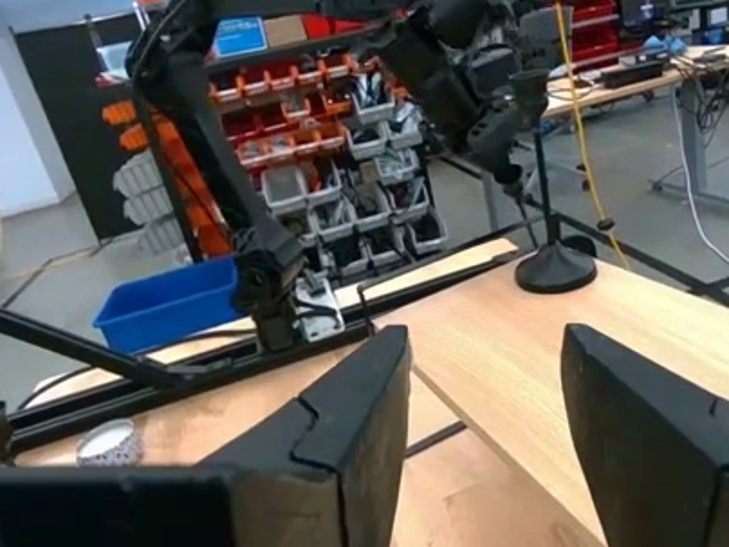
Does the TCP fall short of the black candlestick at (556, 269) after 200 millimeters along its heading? Yes
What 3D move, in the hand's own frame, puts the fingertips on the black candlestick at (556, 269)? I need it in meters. It's 0.097 meters to the right, 0.131 meters down and 0.348 meters forward in the gripper's frame.
